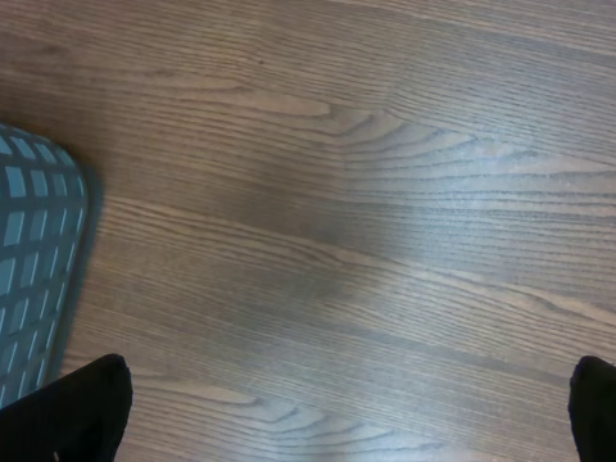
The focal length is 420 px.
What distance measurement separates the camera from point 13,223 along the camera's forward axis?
0.986 feet

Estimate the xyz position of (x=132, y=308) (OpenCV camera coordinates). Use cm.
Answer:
(-17.0, 7.6, 42.3)

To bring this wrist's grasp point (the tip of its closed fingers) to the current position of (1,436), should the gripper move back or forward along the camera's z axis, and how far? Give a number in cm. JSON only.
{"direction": "back", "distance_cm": 2.9}

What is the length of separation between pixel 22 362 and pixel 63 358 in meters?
0.069

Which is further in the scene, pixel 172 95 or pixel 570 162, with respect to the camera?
pixel 172 95

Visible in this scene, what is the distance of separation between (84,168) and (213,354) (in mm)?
217

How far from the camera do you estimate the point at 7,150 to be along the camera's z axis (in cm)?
30.0

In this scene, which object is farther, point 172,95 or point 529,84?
point 172,95

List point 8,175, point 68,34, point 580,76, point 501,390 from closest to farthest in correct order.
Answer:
point 8,175 < point 580,76 < point 501,390 < point 68,34

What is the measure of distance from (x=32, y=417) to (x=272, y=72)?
0.354 meters

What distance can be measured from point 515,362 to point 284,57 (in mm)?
350

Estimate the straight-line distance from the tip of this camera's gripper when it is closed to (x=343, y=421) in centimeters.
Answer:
34.1

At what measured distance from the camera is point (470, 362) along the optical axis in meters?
0.375

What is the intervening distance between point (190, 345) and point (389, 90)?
1.003 feet

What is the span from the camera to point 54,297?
1.279ft

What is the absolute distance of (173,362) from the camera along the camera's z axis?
16.63 inches

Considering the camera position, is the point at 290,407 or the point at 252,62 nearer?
the point at 252,62

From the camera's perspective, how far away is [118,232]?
0.418 m

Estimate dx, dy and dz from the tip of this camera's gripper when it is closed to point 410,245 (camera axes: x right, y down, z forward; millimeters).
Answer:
(86, -21, 279)

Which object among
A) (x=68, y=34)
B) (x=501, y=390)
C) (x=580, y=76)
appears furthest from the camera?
(x=68, y=34)

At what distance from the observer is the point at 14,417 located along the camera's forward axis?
0.070m

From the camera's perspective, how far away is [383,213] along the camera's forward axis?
37.5 centimetres

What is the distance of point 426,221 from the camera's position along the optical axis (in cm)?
36.9

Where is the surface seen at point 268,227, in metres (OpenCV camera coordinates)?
(-0.035, -0.003, 0.393)

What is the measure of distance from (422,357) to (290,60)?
297mm

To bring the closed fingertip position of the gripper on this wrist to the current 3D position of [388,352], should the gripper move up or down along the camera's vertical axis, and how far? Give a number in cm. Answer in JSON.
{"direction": "down", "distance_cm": 8.0}

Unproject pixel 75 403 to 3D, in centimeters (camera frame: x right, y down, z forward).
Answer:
(-4.3, 3.2, 8.0)
